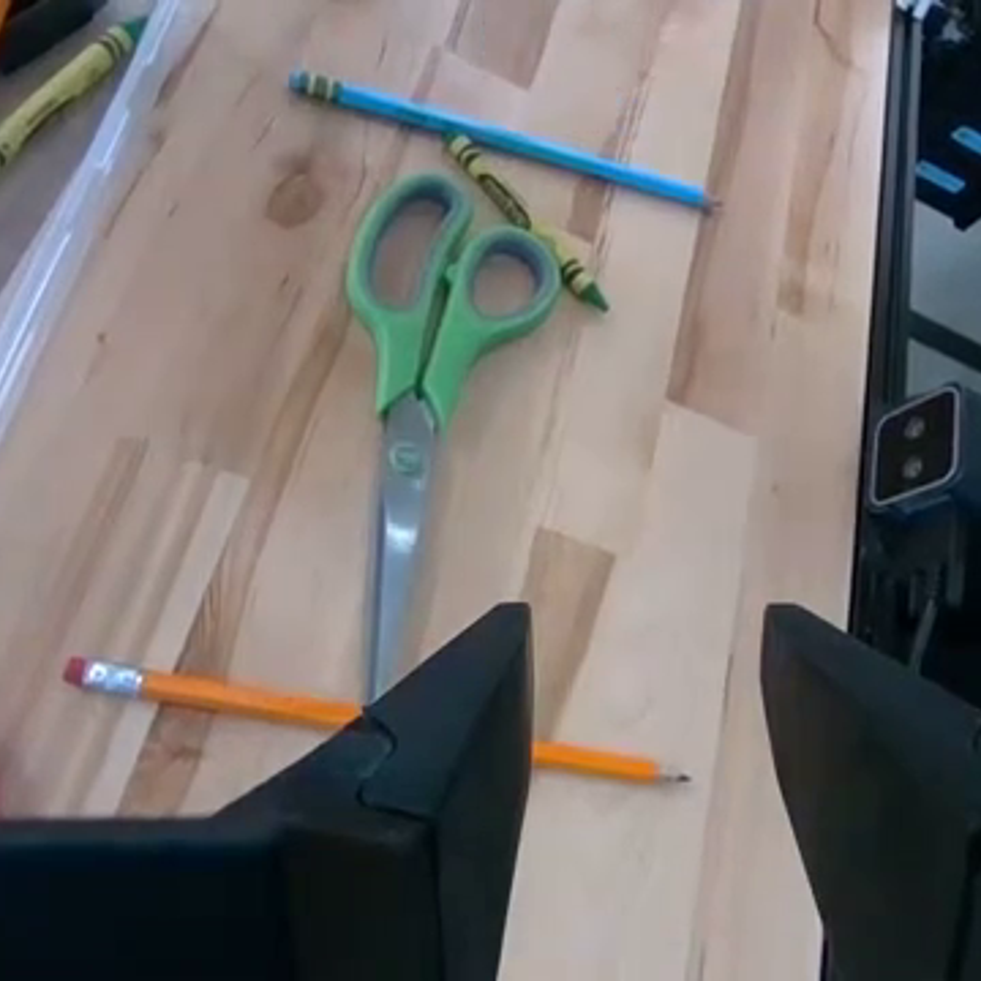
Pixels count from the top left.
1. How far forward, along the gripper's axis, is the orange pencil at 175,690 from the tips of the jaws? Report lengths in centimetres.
11.4 centimetres in the pointing direction.
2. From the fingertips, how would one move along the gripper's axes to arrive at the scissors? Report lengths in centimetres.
Looks like 6.1 centimetres left, 0.4 centimetres up and 21.9 centimetres forward.
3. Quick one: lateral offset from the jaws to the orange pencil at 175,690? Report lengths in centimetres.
Should be 12.2 centimetres left.
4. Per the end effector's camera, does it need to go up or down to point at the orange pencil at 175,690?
Shift down, then it points at the orange pencil at 175,690.
